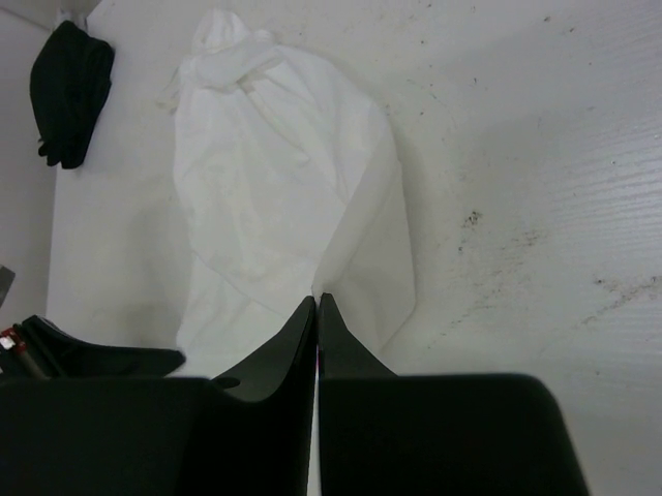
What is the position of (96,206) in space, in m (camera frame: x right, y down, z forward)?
(-0.333, -0.064, 0.569)

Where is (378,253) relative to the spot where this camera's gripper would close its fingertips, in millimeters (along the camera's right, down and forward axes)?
(30, -18, 79)

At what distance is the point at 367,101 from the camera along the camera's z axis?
26.8 cm

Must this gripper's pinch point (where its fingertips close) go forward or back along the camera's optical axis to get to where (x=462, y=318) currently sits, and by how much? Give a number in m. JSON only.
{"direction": "forward", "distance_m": 0.075}

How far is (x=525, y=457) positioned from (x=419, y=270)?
0.217 m

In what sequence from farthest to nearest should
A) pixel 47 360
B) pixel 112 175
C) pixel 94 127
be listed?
pixel 94 127, pixel 112 175, pixel 47 360

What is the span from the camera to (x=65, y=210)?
650mm

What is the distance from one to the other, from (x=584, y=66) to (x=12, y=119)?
0.878m

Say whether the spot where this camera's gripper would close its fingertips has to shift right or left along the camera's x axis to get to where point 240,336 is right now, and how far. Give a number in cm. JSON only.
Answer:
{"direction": "left", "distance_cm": 7.1}

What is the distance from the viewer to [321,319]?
0.390 ft

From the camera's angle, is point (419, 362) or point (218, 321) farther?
point (218, 321)

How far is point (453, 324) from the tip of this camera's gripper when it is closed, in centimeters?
10.9

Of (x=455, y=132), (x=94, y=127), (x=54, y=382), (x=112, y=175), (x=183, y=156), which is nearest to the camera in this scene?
(x=54, y=382)

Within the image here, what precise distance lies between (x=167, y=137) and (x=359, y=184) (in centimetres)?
30.0

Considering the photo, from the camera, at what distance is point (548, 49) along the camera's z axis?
207mm

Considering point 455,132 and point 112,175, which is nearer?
point 455,132

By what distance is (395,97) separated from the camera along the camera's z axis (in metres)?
0.264

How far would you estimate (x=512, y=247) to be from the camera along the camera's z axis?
21.0 centimetres

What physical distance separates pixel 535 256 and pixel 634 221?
4.4 cm

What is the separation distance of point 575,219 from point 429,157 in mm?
88

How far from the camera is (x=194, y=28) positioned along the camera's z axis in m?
0.436

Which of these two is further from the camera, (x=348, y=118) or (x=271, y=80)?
(x=271, y=80)

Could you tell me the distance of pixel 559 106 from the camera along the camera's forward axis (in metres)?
0.201

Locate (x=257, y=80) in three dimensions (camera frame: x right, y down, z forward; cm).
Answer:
(-6.2, -14.1, 33.2)

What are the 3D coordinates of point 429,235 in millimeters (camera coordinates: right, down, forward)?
(57, -10, 241)

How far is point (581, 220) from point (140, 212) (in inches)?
17.82

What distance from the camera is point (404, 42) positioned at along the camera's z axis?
0.263m
